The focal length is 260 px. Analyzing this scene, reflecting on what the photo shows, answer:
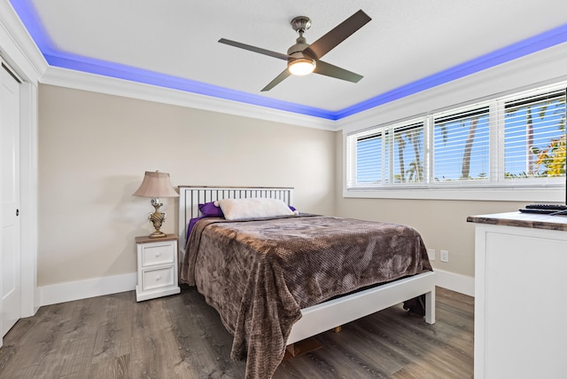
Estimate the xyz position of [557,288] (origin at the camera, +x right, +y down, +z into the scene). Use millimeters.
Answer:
(1031, 373, 995)

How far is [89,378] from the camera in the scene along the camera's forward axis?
1.52m

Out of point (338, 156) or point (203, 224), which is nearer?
point (203, 224)

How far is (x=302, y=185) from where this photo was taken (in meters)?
4.20

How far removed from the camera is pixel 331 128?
447cm

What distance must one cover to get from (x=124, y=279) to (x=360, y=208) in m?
3.22

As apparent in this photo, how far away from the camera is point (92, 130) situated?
2.76 meters

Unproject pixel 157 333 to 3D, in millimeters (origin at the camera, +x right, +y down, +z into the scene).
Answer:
(-956, 1087, 2004)

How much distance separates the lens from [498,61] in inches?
98.9

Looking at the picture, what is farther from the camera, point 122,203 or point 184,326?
point 122,203

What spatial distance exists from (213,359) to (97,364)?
71 cm

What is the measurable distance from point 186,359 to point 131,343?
49cm

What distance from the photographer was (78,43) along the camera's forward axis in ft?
7.71

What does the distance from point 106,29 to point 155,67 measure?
64 centimetres

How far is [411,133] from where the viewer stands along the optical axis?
135 inches

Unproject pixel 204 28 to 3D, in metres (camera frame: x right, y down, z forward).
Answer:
(-0.64, -1.29, 2.12)

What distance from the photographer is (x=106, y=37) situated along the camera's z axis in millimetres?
2250

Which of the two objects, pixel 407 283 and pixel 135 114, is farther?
pixel 135 114

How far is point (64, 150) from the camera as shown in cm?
263

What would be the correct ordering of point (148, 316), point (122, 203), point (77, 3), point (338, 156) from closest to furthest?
point (77, 3) < point (148, 316) < point (122, 203) < point (338, 156)

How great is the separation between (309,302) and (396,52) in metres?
2.32

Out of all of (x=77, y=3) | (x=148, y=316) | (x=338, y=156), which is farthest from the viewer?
(x=338, y=156)

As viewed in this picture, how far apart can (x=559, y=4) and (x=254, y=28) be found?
216cm
